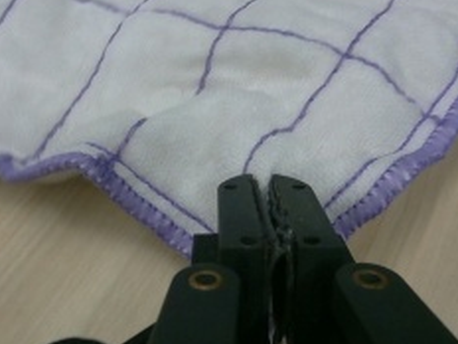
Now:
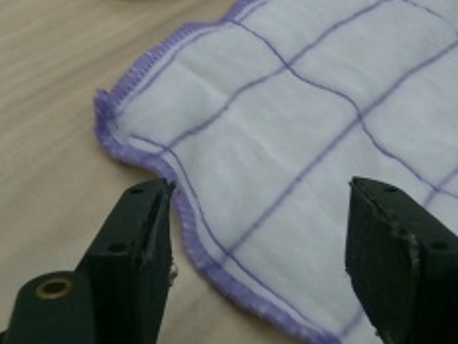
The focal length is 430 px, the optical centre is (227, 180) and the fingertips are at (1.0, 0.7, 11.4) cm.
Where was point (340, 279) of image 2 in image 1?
[12, 116]
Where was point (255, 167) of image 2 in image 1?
out of view
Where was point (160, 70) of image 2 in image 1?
out of view
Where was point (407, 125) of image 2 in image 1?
out of view
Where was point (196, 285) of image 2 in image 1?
out of view
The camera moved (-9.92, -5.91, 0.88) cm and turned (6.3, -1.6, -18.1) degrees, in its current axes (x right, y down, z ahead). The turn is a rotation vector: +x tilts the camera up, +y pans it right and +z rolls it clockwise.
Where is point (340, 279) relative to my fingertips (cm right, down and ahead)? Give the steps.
In image 1: (12, 116)
Lens distortion: small
Corrected for the turn = (12, 116) rotated by (-6.3, 1.6, 18.1) degrees = (53, 104)
Shift in x = 53 - 340 = -287 px
Pixels from centre = 53 - 227 = -174 px
Depth = (focal length * move right - pixels from centre * move ahead) / shift = (430 * (-9.92) - (-174) * 0.88) / (-287) = (-4265.6 - (-153.12)) / (-287) = -4112.48 / (-287) = 14.3 cm
Right of the camera = (x - centre x) * depth / focal length = (340 - 227) * 14.3 / 430 = 3.8 cm
Down from the camera = (y - centre y) * depth / focal length = (279 - 180) * 14.3 / 430 = 3.3 cm
Offset = (right, down, depth) - fingertips = (3.8, 3.3, 14.3) - (1.0, 0.7, 11.4) = (2.8, 2.6, 2.9) cm
Would closing now pinch that exact spot? no
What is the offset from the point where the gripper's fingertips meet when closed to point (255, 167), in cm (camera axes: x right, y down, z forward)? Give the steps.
In image 1: out of view, so can't triangulate
Estimated depth: about 16.5 cm
Right of the camera = (x - centre x) * depth / focal length = (255 - 227) * 16.5 / 430 = 1.1 cm
Down from the camera = (y - centre y) * depth / focal length = (167 - 180) * 16.5 / 430 = -0.5 cm
Offset = (right, down, depth) - fingertips = (1.1, -0.5, 16.5) - (1.0, 0.7, 11.4) = (0.1, -1.2, 5.1) cm
Would closing now pinch that exact spot? no
